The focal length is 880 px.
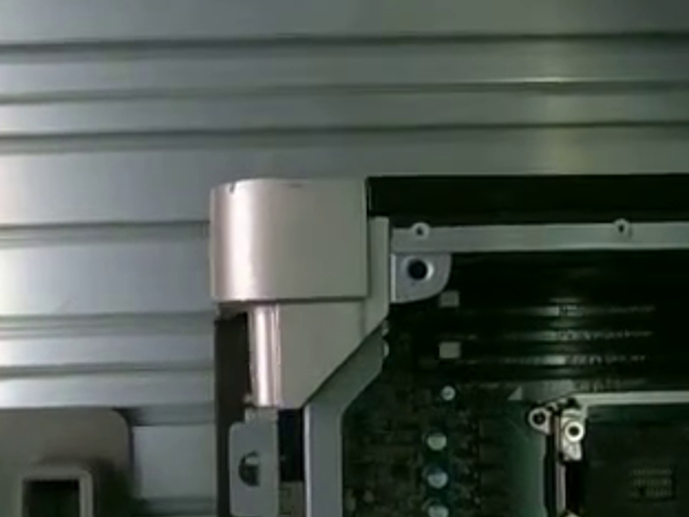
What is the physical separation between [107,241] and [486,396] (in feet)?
0.569

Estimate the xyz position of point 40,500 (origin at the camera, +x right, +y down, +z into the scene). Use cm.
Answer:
(-12.0, 9.6, 33.0)

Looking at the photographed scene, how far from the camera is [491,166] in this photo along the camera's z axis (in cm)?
40.0

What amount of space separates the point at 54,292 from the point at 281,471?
185mm

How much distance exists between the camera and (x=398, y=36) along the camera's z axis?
0.400 metres

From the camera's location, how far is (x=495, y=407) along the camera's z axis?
0.370 m

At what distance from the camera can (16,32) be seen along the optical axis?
375 mm

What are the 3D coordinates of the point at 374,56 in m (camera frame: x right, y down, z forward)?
(0.012, -0.088, 0.398)

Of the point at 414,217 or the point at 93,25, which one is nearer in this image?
the point at 414,217

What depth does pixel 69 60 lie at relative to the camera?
377 millimetres

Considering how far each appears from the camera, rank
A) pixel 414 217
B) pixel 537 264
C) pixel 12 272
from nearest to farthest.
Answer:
pixel 414 217, pixel 537 264, pixel 12 272

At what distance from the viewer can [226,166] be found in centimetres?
38.3

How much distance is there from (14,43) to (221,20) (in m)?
0.091

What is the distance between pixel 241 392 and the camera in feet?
1.158

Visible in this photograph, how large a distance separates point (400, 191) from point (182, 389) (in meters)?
0.188

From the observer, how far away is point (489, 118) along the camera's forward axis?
0.402 m
